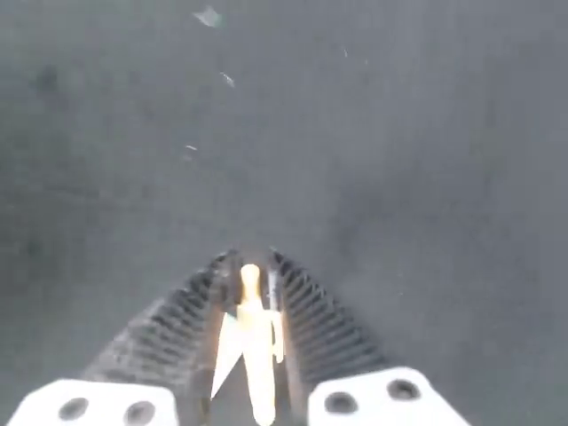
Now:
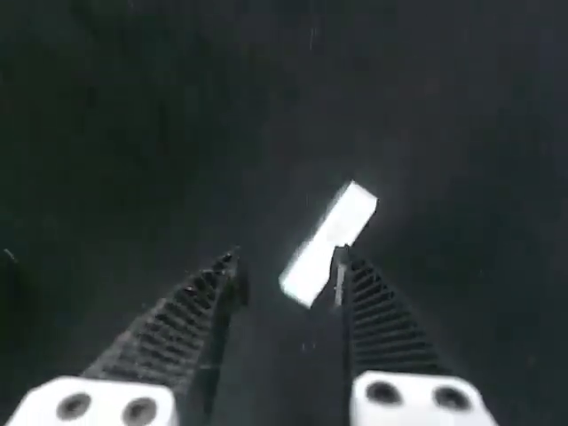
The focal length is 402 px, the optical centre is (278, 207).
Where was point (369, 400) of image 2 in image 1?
on the gripper
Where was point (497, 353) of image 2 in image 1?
out of view
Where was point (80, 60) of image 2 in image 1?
out of view
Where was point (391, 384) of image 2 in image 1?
on the gripper
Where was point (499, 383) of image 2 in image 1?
out of view
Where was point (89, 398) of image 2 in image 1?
on the gripper
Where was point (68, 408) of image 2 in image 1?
on the gripper
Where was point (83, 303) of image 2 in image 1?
out of view
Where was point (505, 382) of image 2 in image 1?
out of view
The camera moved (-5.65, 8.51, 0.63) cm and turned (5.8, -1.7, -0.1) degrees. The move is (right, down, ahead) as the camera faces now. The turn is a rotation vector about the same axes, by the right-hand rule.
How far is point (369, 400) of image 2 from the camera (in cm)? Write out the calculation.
In image 1: it moves with the camera, so can't triangulate
Depth ≈ 7.6 cm
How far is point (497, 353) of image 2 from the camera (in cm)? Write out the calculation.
In image 1: out of view, so can't triangulate
Depth ≈ 20.7 cm
